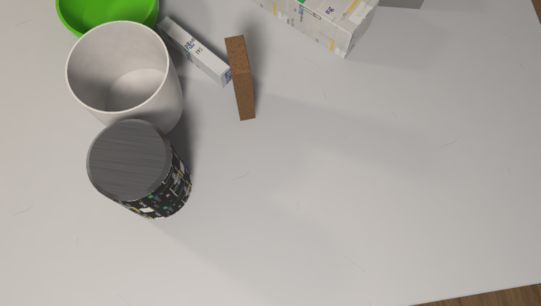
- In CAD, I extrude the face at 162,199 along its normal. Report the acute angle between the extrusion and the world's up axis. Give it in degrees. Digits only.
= 90
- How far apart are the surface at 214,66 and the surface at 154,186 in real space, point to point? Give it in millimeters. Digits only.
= 176
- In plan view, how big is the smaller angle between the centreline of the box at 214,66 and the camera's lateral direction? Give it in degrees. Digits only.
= 41
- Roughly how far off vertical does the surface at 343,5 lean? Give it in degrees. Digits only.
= 90
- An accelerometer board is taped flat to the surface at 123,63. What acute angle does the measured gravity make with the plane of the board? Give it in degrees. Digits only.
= 4
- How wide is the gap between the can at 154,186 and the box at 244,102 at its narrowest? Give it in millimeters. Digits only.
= 78
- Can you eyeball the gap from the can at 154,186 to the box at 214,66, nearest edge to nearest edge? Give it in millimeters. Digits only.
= 97
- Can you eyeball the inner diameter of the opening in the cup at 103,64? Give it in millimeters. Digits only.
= 95
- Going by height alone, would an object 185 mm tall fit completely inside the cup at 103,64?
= no
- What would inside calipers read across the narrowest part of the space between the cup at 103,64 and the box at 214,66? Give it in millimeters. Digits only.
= 28
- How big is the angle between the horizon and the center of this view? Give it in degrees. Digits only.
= 73
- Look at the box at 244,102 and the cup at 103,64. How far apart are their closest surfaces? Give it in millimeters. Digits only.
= 55
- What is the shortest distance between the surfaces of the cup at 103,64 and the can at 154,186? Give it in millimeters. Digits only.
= 12
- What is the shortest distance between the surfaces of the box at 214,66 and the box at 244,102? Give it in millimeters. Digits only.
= 13
